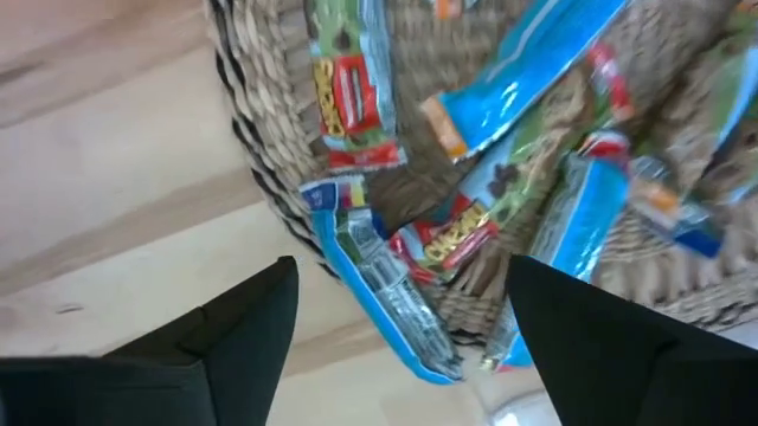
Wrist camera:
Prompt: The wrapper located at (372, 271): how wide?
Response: About 3 centimetres

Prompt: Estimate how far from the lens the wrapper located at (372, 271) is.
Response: About 17 centimetres

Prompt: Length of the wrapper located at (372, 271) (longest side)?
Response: About 11 centimetres

